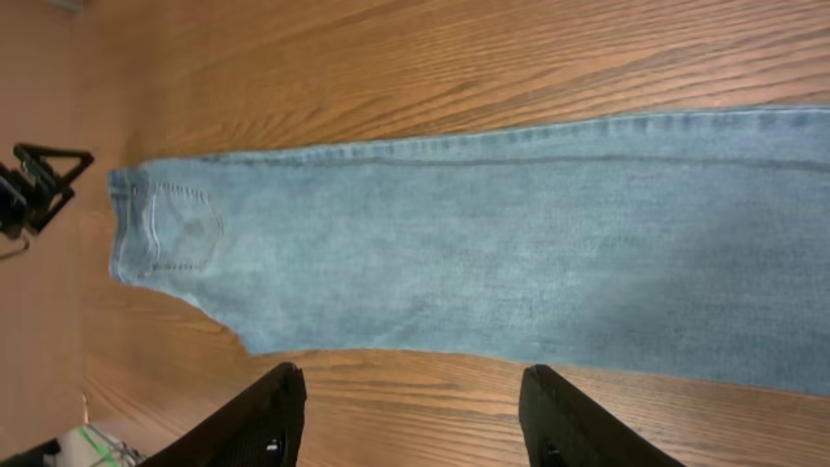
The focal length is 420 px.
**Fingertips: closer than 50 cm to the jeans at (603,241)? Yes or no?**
yes

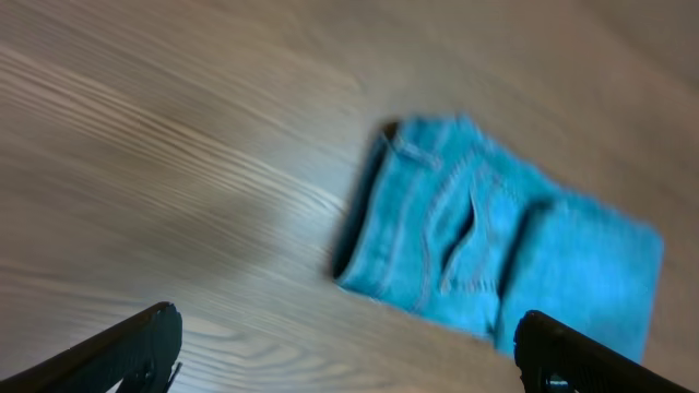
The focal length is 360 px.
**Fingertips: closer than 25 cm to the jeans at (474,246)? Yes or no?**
no

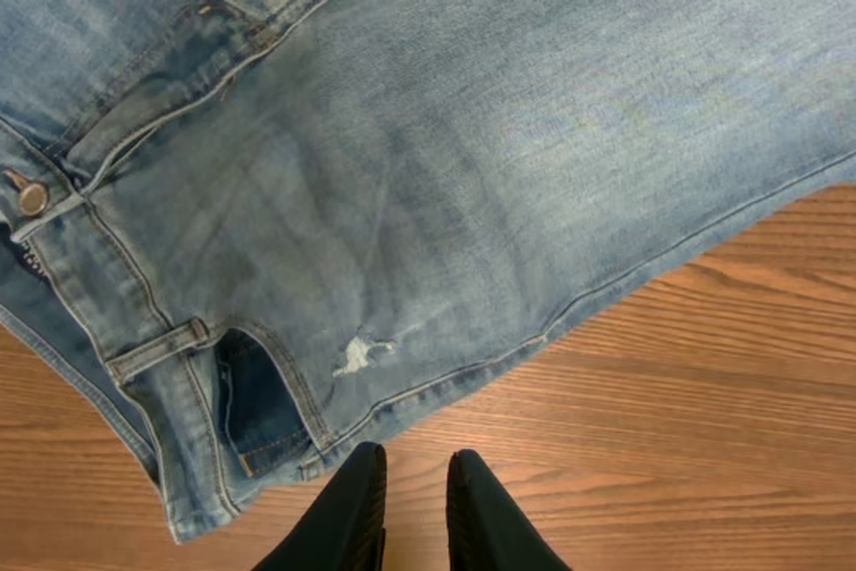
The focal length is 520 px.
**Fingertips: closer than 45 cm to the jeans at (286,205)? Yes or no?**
yes

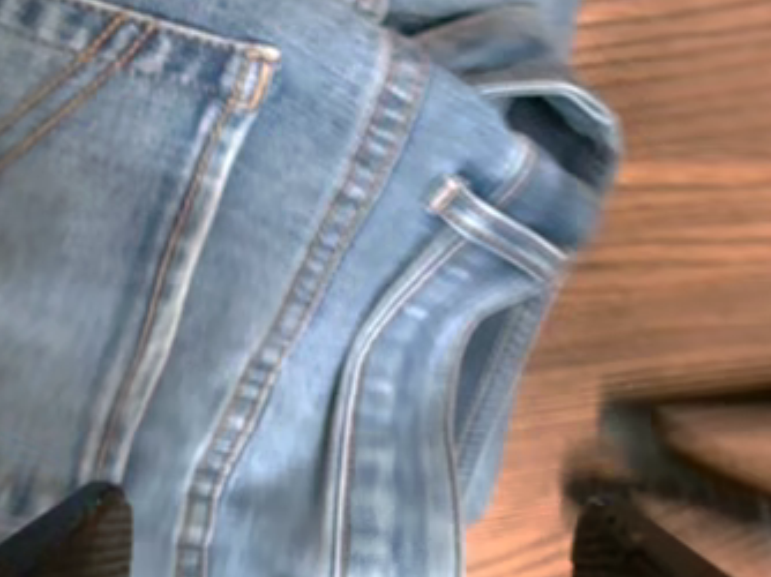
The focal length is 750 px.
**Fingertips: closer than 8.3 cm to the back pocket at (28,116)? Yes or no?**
no

